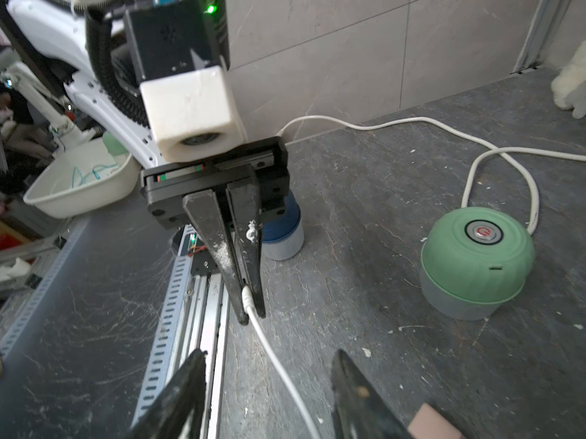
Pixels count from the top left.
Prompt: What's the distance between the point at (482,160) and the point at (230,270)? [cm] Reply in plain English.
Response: Straight-line distance, the point at (482,160) to the point at (230,270): 49.2 centimetres.

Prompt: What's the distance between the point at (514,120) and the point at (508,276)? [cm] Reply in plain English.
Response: Straight-line distance, the point at (514,120) to the point at (508,276): 40.4 centimetres.

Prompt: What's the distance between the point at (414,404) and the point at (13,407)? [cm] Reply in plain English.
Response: Straight-line distance, the point at (414,404) to the point at (13,407): 60.8 centimetres.

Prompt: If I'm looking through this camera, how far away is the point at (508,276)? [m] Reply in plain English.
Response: Seen from the camera, the point at (508,276) lies at a depth of 0.238 metres.

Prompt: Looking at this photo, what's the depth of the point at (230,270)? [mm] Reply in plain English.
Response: Along the camera's viewing axis, the point at (230,270) is 152 millimetres out.

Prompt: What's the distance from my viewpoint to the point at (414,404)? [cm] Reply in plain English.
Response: The point at (414,404) is at a depth of 27.3 centimetres.

